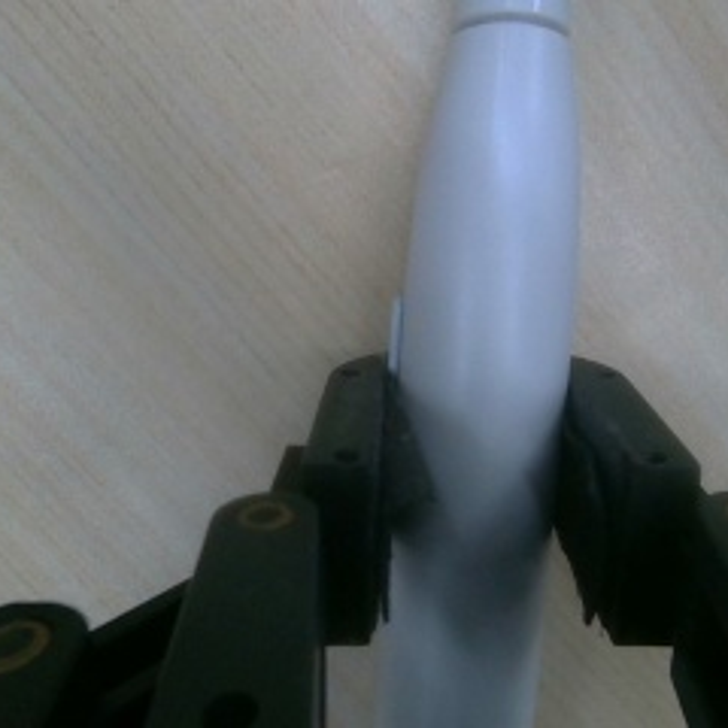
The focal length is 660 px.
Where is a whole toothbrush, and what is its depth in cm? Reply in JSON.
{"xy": [486, 298], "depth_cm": 8.4}
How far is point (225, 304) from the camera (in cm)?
11.1
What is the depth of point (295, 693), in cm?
4.8
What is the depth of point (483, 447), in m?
0.085
